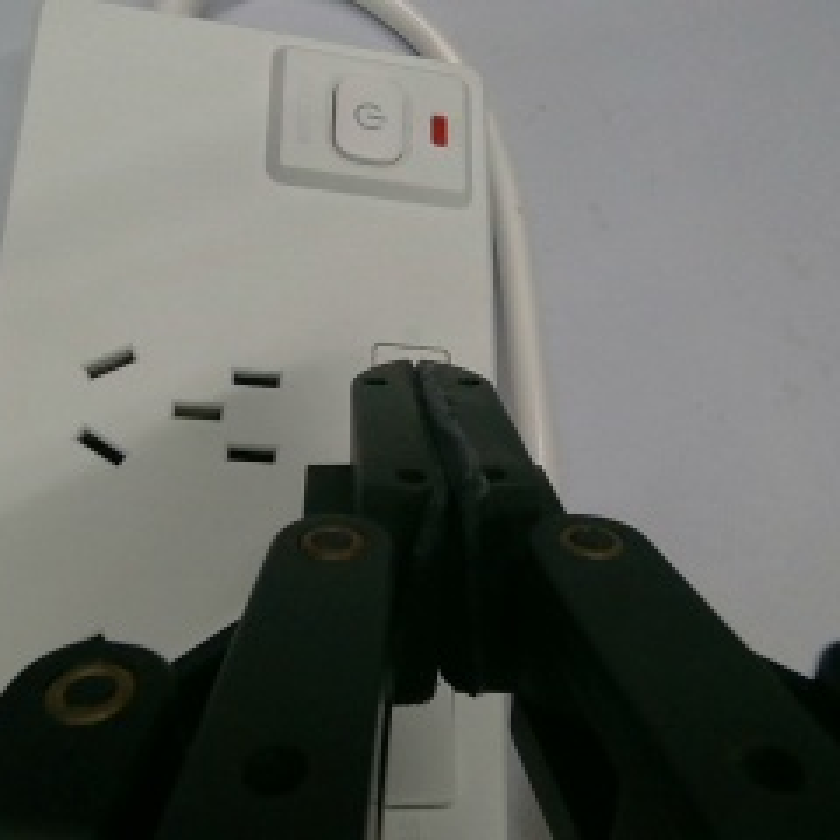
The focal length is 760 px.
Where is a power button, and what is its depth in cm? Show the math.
Position in the image: (372, 124)
Edge pixels: (334, 120), (404, 120)
Apparent size = 404 - 334 = 70 px
Actual size ≈ 1.3 cm
Depth = focal length · actual size / apparent size = 760 · 1.3 / 70 = 14.1 cm
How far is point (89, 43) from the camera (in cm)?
13.3
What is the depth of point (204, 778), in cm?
5.0
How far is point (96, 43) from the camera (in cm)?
13.3
